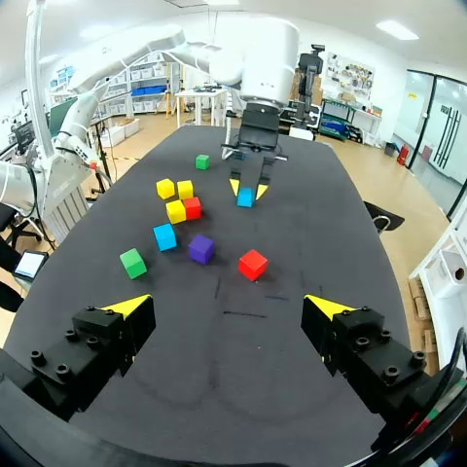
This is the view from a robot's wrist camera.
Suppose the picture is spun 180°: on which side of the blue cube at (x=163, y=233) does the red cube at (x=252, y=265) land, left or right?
left
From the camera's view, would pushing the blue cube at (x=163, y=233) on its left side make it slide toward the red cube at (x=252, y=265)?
yes
